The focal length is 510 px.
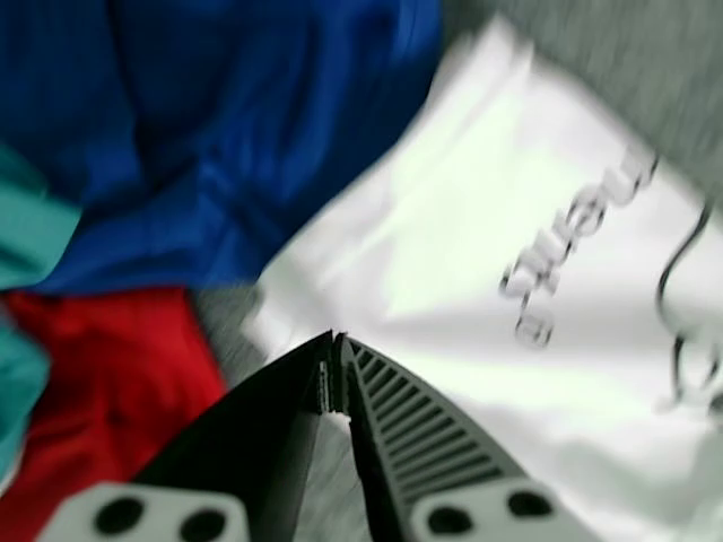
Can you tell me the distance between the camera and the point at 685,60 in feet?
0.556

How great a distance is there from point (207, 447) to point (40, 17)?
0.449 feet

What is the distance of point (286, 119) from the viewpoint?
0.169m

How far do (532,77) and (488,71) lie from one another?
0.015 meters

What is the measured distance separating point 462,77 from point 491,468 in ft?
0.427

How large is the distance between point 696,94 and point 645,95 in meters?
0.017

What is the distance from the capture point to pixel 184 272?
0.173 metres

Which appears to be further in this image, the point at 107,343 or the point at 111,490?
the point at 107,343

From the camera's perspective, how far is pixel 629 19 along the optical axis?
166mm

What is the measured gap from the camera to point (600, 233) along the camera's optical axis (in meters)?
0.176

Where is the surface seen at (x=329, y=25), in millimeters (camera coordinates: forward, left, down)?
(159, 10, -76)

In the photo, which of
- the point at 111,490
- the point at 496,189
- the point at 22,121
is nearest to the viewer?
the point at 111,490

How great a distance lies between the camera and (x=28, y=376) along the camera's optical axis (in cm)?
15.7

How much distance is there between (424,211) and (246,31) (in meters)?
0.081

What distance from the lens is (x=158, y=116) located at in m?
0.165

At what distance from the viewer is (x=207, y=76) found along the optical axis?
16.2cm

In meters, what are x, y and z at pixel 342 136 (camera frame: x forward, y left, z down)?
(0.170, 0.006, -0.045)

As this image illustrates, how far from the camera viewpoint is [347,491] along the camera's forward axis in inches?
8.03

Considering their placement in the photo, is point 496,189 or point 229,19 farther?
point 496,189

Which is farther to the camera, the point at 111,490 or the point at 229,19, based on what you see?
the point at 229,19

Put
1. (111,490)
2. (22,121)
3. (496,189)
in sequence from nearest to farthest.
(111,490)
(22,121)
(496,189)

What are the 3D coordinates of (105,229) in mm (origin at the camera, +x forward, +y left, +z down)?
(152, 76, -13)

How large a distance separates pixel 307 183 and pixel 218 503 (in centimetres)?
11.9
